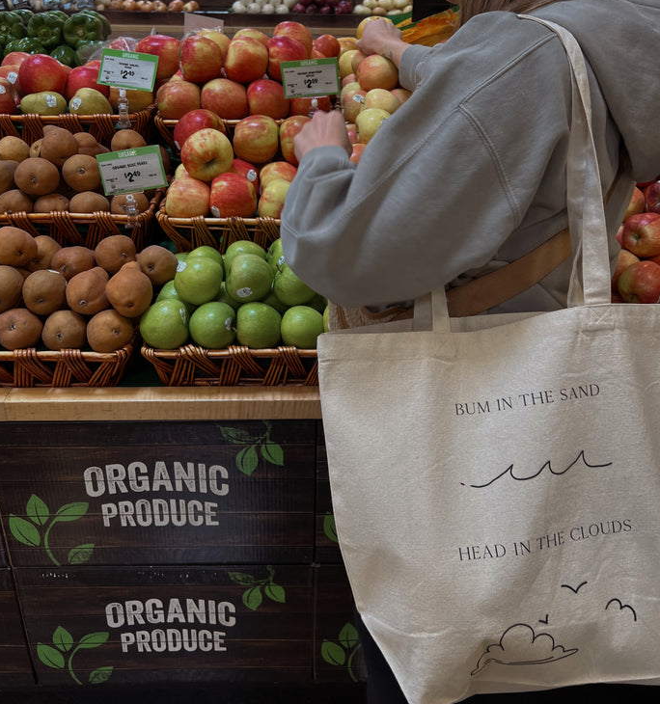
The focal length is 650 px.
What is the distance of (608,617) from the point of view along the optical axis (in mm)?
993

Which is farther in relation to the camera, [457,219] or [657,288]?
[657,288]

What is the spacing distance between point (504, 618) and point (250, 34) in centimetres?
183

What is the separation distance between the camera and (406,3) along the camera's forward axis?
492 centimetres

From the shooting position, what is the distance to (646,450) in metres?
0.96

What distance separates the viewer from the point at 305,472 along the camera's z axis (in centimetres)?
159

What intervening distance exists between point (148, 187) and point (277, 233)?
37 centimetres

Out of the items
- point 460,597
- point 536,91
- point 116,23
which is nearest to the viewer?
point 536,91

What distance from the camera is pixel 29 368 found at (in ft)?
4.85

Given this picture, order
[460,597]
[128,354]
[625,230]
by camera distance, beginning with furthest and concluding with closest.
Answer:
[625,230] → [128,354] → [460,597]

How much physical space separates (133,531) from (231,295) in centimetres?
65

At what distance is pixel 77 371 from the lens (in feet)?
4.88

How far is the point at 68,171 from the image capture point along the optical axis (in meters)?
1.72

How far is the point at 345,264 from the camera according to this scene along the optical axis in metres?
0.88

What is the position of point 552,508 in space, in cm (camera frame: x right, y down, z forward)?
(33, 23, 96)

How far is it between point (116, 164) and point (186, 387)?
0.64 metres

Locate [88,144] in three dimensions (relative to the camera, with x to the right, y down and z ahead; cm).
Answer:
(-67, -58, 179)

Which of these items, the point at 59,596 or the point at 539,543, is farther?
the point at 59,596

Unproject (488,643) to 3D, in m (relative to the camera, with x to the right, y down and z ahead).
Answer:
(0.24, 0.44, 0.98)

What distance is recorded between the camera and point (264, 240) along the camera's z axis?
5.78ft

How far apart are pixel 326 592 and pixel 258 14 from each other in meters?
4.58

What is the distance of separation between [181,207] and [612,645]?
1378 mm

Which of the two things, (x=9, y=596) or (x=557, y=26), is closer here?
(x=557, y=26)
